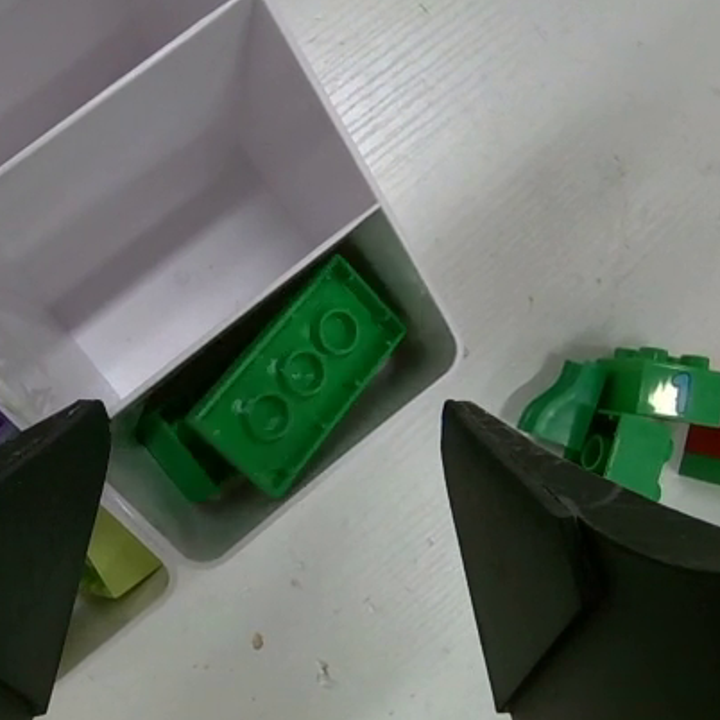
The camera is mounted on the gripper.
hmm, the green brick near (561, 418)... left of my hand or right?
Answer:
Should be right.
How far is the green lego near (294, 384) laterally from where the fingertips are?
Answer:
Something like 0.5 centimeters right.
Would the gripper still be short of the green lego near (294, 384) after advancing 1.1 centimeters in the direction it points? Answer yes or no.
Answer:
yes
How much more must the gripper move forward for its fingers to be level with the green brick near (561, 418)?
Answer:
About 5.3 centimeters along the axis.
